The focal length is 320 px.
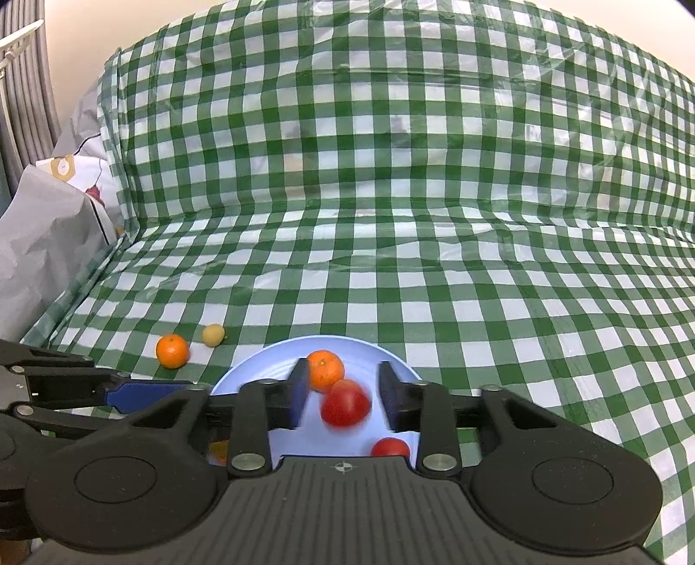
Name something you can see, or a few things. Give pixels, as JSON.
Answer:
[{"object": "blurred tomato", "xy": [345, 401]}]

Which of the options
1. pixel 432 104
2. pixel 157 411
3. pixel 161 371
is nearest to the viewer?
pixel 157 411

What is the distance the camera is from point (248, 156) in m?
0.512

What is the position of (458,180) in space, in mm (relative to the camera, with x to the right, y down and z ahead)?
(196, -190, 514)

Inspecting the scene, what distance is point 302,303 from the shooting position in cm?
37.9

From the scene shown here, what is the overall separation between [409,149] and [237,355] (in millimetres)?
407

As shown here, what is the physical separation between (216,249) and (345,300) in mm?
239

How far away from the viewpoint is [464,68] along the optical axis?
16.45 inches

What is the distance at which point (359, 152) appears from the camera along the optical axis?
1.648 feet

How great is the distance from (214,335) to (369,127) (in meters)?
0.394

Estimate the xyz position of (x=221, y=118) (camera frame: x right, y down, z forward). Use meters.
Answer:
(-0.210, -0.293, 0.469)

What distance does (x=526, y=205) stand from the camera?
50.7 centimetres

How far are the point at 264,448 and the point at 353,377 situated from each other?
0.234 metres

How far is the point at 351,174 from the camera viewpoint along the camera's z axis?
522 millimetres

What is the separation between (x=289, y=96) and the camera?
0.451m

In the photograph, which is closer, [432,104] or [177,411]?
[177,411]

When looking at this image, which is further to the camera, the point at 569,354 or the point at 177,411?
the point at 569,354

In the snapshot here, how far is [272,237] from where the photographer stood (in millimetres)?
490
